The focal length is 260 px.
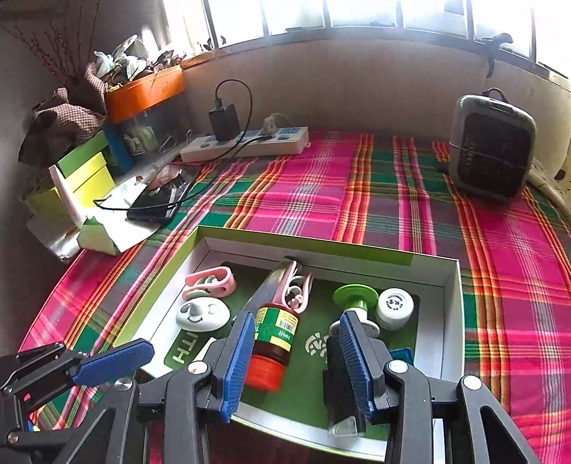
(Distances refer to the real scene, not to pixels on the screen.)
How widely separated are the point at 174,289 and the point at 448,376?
0.240m

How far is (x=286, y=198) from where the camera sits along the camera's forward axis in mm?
317

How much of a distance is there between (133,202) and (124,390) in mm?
345

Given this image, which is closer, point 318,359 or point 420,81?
point 318,359

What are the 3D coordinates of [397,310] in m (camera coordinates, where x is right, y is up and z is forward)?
(0.079, -0.054, 0.162)

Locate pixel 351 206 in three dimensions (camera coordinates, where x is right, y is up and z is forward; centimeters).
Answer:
(7.6, 3.1, 29.3)

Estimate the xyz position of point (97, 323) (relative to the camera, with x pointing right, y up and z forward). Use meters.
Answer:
(-0.215, -0.098, 0.220)

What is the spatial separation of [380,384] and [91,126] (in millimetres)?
638

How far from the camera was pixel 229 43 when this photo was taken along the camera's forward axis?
0.490m

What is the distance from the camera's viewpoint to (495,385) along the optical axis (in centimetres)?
11.4

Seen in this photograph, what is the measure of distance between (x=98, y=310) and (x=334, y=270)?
272 millimetres

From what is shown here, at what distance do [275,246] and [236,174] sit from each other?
217 mm

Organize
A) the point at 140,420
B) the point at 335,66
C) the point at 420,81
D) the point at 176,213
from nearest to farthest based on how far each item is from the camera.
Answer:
the point at 140,420 → the point at 176,213 → the point at 420,81 → the point at 335,66

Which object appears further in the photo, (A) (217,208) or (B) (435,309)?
(A) (217,208)

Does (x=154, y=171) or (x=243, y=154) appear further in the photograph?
(x=154, y=171)

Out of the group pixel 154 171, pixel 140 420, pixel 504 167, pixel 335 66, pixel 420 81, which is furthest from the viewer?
pixel 154 171

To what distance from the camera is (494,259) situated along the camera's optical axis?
19.8cm

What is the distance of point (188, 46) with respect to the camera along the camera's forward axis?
502 mm

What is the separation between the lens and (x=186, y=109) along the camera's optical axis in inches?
24.30

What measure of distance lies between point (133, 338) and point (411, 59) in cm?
57.5

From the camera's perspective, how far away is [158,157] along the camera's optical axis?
1.868 feet

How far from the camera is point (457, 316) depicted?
140 millimetres

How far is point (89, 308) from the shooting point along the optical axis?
0.239 m
